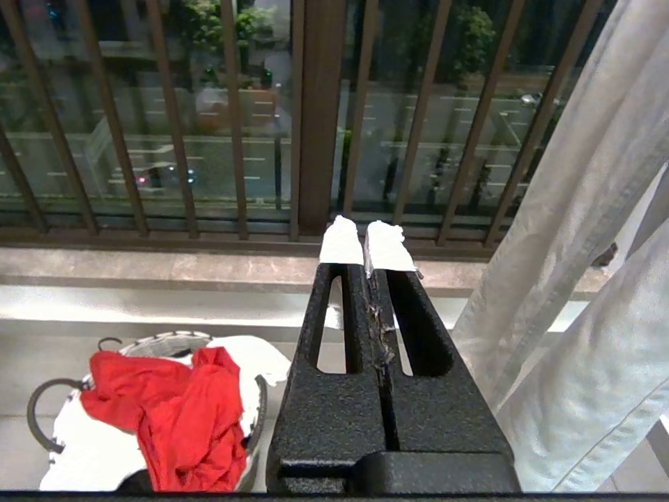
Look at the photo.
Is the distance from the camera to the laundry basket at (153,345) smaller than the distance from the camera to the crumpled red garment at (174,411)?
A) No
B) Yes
A)
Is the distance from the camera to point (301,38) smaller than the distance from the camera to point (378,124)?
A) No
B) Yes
B)
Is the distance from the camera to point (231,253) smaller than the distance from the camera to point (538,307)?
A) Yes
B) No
B)
